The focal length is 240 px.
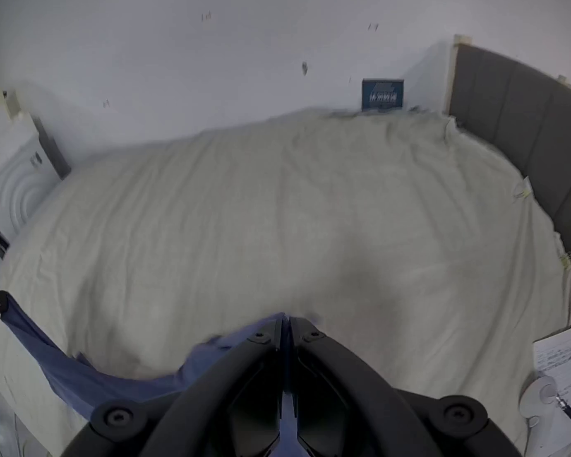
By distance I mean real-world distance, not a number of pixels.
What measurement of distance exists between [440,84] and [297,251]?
0.94 m

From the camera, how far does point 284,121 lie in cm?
81.8

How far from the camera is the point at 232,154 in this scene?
68.3 centimetres

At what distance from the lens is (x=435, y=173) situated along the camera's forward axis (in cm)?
46.9

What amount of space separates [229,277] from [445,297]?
0.35 meters

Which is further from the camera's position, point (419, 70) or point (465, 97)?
point (419, 70)

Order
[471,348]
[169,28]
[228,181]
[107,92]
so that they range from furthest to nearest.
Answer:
[107,92], [169,28], [228,181], [471,348]

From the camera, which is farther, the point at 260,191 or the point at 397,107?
the point at 397,107

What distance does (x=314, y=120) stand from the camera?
77.8cm

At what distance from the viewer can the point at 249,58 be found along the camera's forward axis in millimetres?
738

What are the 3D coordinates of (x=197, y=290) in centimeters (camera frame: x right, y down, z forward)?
(-15.2, 10.8, 38.2)

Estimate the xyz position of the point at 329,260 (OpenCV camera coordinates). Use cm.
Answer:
(7.3, 5.2, 38.0)

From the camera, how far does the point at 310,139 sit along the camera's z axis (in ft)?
2.21

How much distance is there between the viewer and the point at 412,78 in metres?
0.73

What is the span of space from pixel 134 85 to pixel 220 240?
3.090 ft

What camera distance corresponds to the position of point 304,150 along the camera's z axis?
62.8 cm

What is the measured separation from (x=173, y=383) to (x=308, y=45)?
40.18 inches

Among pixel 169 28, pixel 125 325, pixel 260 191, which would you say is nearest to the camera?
pixel 125 325

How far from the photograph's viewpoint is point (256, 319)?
1.095 ft

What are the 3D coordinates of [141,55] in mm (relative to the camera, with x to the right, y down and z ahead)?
(-622, -728, 695)

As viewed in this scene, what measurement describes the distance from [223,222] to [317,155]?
1.005ft

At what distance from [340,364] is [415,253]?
0.35m
